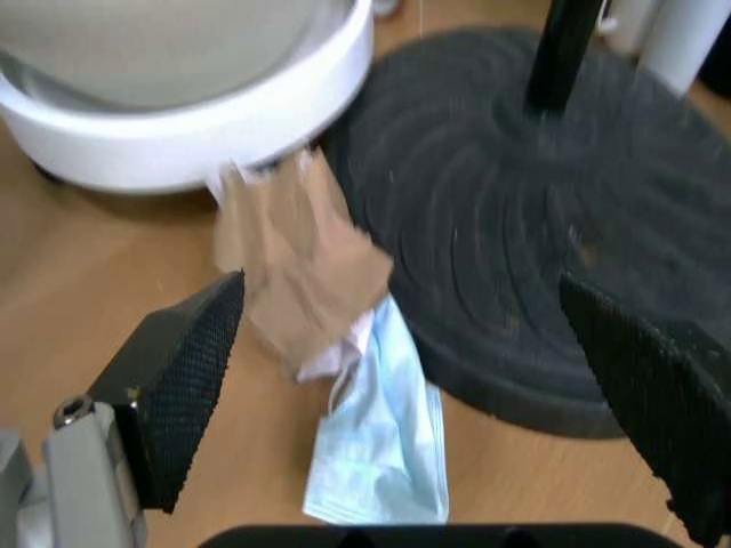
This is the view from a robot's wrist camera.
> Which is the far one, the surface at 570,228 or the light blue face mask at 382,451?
That's the surface at 570,228.
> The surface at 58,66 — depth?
Approximately 27.0 centimeters.
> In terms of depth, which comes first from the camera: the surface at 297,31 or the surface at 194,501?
The surface at 194,501 sits closer.
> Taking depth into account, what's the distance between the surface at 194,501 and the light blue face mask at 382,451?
That's roughly 13.4 centimeters.
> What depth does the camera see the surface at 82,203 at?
The camera is 39.3 centimeters from the surface at 82,203.
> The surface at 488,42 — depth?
The surface at 488,42 sits about 43.2 centimeters away.
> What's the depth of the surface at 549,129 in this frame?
The depth is 34.0 centimeters.
